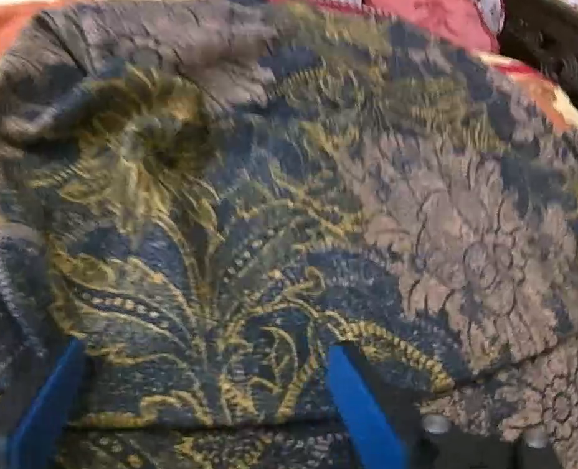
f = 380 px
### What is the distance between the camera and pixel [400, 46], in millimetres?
About 243 mm.

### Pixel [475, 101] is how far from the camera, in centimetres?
About 23.9 cm.

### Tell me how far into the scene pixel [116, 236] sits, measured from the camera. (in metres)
About 0.120 m.

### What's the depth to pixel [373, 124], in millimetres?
About 208 mm.

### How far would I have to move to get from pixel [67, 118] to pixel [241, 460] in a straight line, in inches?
About 5.5 in.

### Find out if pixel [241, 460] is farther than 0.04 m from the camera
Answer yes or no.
Yes.

